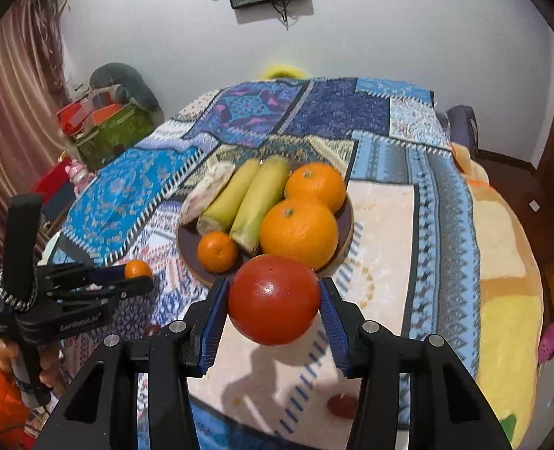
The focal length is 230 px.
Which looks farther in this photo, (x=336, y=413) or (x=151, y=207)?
(x=151, y=207)

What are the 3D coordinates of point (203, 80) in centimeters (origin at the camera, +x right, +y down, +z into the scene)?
(-45.1, -90.5, 116.8)

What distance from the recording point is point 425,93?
389 mm

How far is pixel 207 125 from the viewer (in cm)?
41.0

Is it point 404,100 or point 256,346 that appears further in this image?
point 404,100

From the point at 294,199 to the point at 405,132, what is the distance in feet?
1.022

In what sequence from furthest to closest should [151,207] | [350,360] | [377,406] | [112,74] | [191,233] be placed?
[112,74] → [151,207] → [191,233] → [350,360] → [377,406]

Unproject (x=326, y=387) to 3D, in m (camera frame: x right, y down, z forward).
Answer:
(0.039, 0.123, 0.139)

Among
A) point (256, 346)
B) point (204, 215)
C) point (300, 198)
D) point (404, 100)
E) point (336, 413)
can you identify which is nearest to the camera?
point (336, 413)

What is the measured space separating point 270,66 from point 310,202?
1247mm

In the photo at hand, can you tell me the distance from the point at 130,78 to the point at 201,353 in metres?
1.673

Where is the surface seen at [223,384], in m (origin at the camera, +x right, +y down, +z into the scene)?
(-0.041, 0.126, 0.145)

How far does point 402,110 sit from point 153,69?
5.004 ft

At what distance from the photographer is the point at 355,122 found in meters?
0.381

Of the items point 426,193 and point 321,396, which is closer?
point 321,396

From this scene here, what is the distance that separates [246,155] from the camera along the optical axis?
37.2 centimetres

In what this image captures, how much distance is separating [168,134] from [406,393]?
23.54 inches

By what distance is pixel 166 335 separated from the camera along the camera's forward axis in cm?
6.5

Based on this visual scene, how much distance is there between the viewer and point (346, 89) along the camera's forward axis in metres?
0.448

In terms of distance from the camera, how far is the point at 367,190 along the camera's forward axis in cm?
27.1

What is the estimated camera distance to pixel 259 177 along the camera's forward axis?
246mm

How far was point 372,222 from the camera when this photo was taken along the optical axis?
233 mm

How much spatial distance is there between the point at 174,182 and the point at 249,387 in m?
0.307
